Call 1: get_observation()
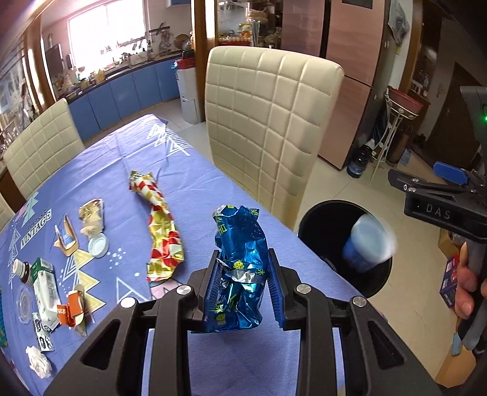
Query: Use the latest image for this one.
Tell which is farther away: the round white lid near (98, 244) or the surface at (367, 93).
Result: The surface at (367, 93).
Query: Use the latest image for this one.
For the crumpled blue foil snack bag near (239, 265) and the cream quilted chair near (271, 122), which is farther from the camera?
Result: The cream quilted chair.
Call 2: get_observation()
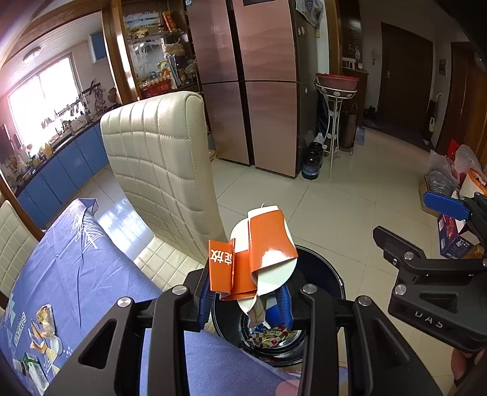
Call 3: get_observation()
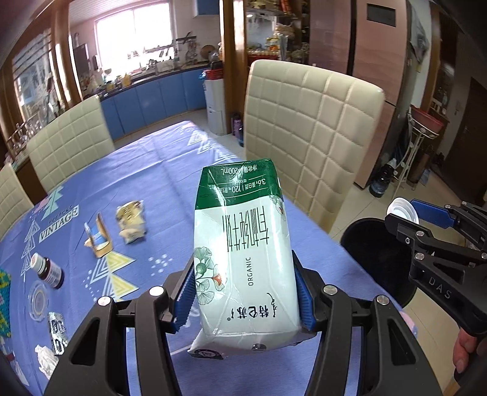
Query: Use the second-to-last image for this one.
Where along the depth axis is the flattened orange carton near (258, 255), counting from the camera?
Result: 8.9 centimetres.
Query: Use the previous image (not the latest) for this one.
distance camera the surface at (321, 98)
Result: 140.1 centimetres.
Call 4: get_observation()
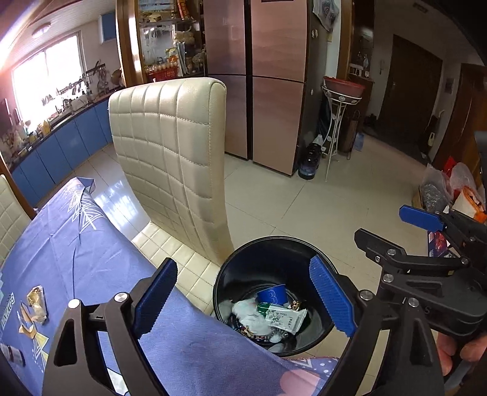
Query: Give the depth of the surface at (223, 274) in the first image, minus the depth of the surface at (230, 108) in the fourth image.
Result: -129.3 centimetres.
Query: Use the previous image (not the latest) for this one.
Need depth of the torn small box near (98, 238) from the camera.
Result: 25.8 centimetres.
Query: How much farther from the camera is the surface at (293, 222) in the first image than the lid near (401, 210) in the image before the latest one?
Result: 43.4 centimetres.
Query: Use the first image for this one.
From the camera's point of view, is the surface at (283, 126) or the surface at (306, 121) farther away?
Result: The surface at (283, 126).
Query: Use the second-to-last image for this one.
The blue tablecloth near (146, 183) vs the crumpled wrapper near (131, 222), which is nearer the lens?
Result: The crumpled wrapper.
